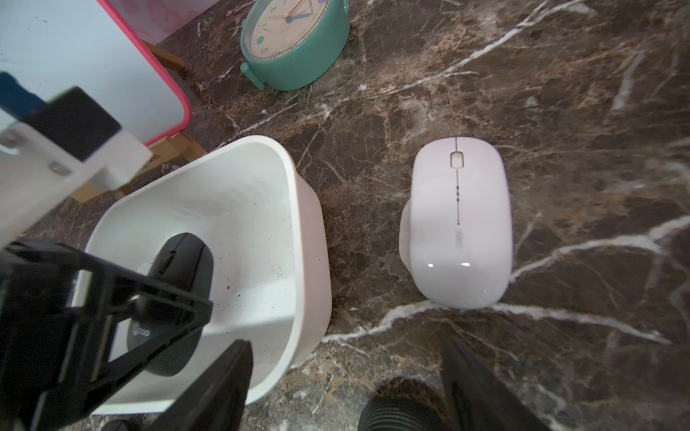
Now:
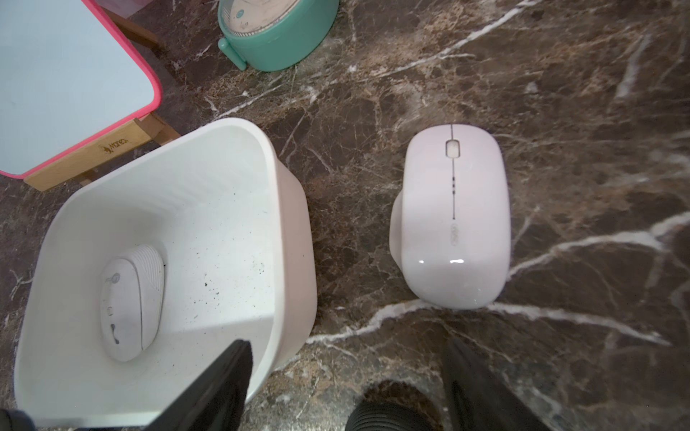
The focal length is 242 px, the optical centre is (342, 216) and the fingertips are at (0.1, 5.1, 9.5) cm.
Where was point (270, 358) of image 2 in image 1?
[289, 356]
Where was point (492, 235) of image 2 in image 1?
[494, 239]
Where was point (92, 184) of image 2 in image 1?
[129, 196]
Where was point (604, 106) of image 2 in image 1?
[601, 118]
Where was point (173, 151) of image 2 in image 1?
[200, 166]
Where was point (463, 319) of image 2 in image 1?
[470, 319]
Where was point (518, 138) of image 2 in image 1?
[520, 149]
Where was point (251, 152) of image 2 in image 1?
[271, 165]
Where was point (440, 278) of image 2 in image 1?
[447, 280]
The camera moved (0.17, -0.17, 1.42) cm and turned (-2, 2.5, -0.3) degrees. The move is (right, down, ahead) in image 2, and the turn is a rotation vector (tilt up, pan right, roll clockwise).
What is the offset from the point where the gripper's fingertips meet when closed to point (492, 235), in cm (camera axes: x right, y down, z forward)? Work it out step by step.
Same point in image 1: (494, 239)
Lens distortion: small
With the camera's turn undone = (494, 239) rotated by (2, -2.5, 0.3) degrees = (479, 231)
Parallax in x = 479 - 492 = -13 px
Pixels from centre = 479 - 342 = 137 px
Depth = (focal length * move right - pixels from centre * move ahead) / parallax = (242 * 0.17 - 137 * 1.42) / (-13) = (41.14 - 194.54) / (-13) = -153.4 / (-13) = 11.8 cm
Right of the camera = (x - centre x) * depth / focal length = (492 - 342) * 11.8 / 242 = 7.3 cm
Down from the camera = (y - centre y) * depth / focal length = (235 - 216) * 11.8 / 242 = 0.9 cm
From the fingertips = (right, down, depth) - fingertips = (7.3, 0.9, 11.8) - (0.1, 5.1, 9.5) = (7.2, -4.2, 2.3) cm
Would closing now pinch that exact spot? no
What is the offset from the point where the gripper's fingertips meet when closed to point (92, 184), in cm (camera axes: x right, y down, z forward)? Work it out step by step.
Same point in image 1: (129, 196)
Lens distortion: small
With the camera's turn undone = (129, 196) rotated by (2, -2.5, 0.3) degrees = (109, 185)
Parallax in x = 109 - 92 = 17 px
Pixels from centre = 109 - 342 = -233 px
Depth = (focal length * move right - pixels from centre * move ahead) / parallax = (242 * 0.17 - (-233) * 1.42) / 17 = (41.14 - (-330.86)) / 17 = 372 / 17 = 21.9 cm
Right of the camera ~ -22.7 cm
Down from the camera ~ -2.7 cm
From the fingertips = (right, down, depth) - fingertips = (-22.7, -2.7, 21.9) - (0.1, 5.1, 9.5) = (-22.8, -7.8, 12.4) cm
Would closing now pinch that exact spot? no
